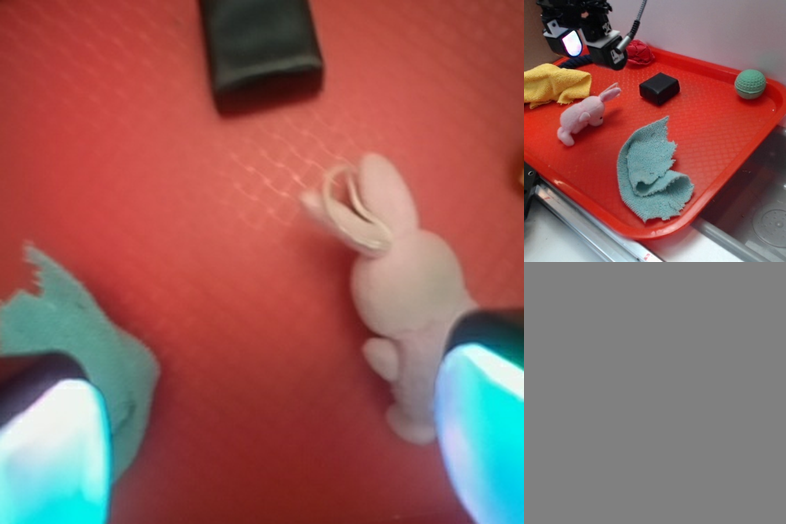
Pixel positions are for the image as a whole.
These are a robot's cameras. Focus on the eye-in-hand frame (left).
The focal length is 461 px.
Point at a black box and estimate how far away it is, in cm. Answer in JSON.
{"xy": [260, 34], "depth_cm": 16.5}
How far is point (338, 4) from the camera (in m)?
0.186
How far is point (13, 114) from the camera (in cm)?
18.7
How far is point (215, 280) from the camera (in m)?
0.178
